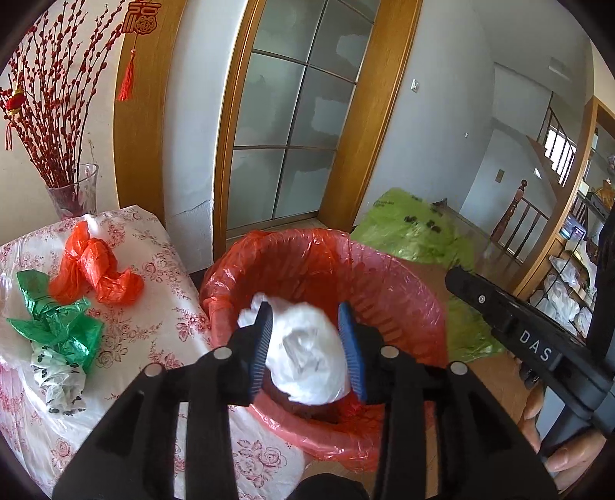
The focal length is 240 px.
Question: How far is the spot at 337,245 from me, looking through this camera? In meters, please. A rough figure will do.
Answer: 0.34 meters

Question: From where this photo was taken, how far away is the spot at 234,434? In meters, please. A rough figure will do.
Answer: 0.13 meters

Question: What's the camera depth reading for the spot at 202,125? In meters, please. A rough figure will do.
Answer: 0.65 meters

Question: Can you tell how far the spot at 103,282 is from the camera? In meters, please. A rough figure will do.
Answer: 0.17 meters

Question: Estimate how far from the lens the spot at 452,287 is. In meters, please. A rough figure will do.
Answer: 0.14 meters

Question: What's the depth of the spot at 397,67 in this frame? In meters, please. A rough figure will do.
Answer: 1.01 meters

Question: How far would I have to move to get from the spot at 202,125 to the spot at 103,282 in a straight line? In meters, please. A rough figure will do.
Answer: 0.67 meters

